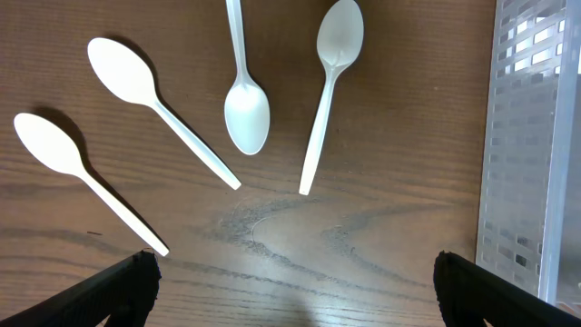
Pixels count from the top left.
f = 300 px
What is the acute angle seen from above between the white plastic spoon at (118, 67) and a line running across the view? approximately 48°
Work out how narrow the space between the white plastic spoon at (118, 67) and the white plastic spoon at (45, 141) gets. approximately 2 in
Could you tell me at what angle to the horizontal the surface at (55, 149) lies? approximately 9°
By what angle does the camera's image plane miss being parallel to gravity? approximately 86°
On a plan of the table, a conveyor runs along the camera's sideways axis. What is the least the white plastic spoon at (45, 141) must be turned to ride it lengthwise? approximately 51°
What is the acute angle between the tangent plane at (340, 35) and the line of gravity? approximately 87°
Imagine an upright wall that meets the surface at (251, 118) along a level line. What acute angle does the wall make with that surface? approximately 84°
